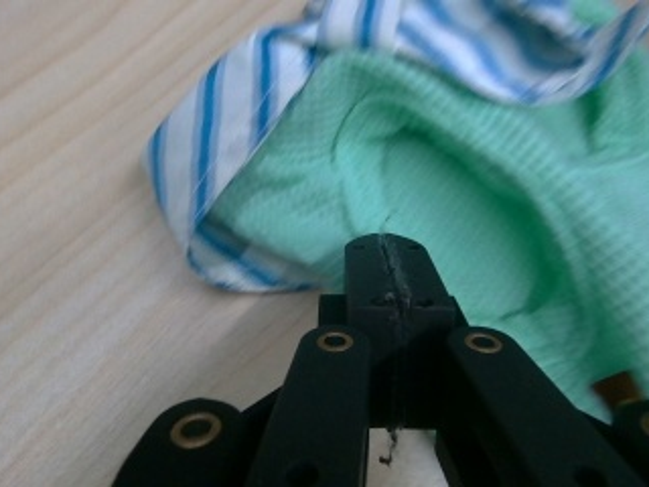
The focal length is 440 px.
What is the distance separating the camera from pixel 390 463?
88 mm

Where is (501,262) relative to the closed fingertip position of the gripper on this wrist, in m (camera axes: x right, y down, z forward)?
(0.034, -0.002, 0.006)

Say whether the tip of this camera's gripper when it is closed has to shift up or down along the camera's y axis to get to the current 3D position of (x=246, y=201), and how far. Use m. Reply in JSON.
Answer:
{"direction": "up", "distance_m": 0.019}

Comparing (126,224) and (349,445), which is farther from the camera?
(126,224)

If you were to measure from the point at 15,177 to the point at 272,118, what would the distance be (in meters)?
0.074

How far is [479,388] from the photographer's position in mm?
59

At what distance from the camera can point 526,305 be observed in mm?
120

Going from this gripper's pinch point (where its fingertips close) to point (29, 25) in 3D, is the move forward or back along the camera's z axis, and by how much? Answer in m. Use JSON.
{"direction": "forward", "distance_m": 0.029}

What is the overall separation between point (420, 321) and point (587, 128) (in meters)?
0.098

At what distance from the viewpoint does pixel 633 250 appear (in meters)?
0.106

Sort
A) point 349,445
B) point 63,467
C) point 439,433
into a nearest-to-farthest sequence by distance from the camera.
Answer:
point 349,445 < point 439,433 < point 63,467

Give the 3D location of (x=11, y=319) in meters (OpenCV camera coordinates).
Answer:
(-0.078, 0.019, 0.113)

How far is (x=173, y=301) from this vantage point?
117mm

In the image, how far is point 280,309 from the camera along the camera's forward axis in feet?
0.384

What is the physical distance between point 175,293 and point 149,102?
6.0 centimetres

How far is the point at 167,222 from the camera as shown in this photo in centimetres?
12.2

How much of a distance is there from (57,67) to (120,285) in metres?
0.073

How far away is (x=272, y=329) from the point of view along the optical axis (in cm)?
11.6

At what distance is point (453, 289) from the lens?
10.3cm

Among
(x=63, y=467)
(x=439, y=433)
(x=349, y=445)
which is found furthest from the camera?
(x=63, y=467)

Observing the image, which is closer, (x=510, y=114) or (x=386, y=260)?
(x=386, y=260)

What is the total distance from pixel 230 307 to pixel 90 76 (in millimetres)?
85

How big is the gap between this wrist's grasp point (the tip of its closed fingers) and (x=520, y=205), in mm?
43

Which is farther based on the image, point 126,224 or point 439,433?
point 126,224

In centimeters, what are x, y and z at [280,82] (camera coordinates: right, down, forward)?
(-1.1, -4.3, 11.7)

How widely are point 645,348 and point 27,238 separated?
0.161 metres

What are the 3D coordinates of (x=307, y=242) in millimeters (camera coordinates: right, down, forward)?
(-4, 0, 99)
